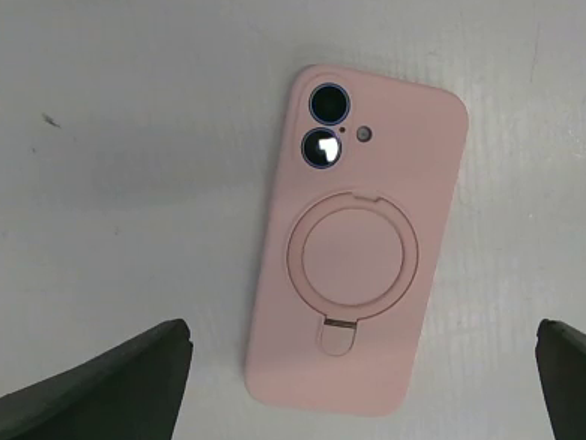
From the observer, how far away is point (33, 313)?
0.850 feet

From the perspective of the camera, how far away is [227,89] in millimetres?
241

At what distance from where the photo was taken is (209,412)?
0.883 feet

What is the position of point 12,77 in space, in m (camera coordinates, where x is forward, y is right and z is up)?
(0.240, -0.104, 0.053)

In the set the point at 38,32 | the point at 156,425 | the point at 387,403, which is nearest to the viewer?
the point at 156,425

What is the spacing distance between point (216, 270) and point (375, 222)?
0.071 meters

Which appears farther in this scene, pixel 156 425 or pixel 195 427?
pixel 195 427

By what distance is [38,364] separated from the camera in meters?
0.264

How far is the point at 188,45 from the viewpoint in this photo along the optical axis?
0.238m

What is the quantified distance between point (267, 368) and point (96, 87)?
0.136 meters

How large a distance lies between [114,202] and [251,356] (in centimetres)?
8.7

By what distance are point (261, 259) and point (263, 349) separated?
0.041 metres

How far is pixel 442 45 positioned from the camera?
0.237 m

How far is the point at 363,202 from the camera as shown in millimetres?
249

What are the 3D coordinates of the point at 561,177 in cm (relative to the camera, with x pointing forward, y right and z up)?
(24.8, 11.8, 1.9)

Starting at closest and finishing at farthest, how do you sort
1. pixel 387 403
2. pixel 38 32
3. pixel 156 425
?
pixel 156 425
pixel 38 32
pixel 387 403

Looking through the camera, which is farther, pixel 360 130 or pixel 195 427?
pixel 195 427

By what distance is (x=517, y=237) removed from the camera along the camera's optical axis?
0.831ft

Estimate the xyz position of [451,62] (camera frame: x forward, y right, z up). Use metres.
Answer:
(0.239, 0.065, 0.064)

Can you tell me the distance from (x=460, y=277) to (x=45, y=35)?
0.193m

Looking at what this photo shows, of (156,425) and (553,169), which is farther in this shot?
(553,169)

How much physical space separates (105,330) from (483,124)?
0.183m

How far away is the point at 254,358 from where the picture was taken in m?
0.263
